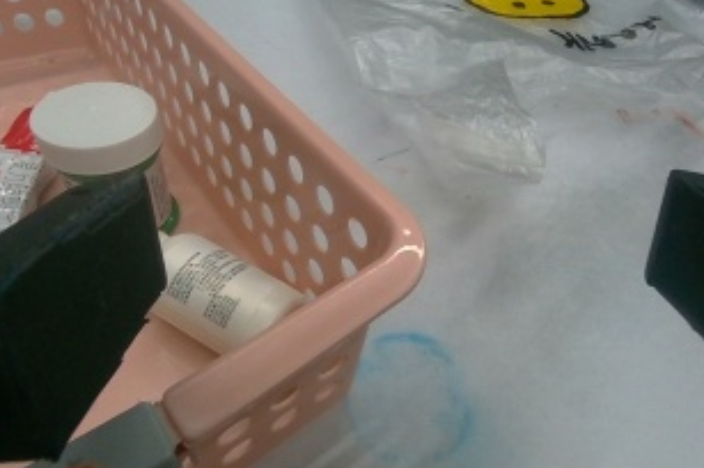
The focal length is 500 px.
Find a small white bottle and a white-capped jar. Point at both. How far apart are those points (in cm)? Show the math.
Small white bottle: pixel (223, 301), depth ≈ 15.6 cm
White-capped jar: pixel (95, 120), depth ≈ 17.0 cm
Difference in the image plane ≈ 7.7 cm
Depth difference = 17.0 - 15.6 = 1.4 cm
Straight-line distance = √(difference in the image plane² + depth difference²) = √(7.7² + 1.4²) = 7.8 cm
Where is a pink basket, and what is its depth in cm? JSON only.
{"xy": [24, 19], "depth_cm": 26.7}
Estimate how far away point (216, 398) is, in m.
0.08
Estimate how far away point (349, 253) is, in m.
0.14
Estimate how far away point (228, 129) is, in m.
0.18
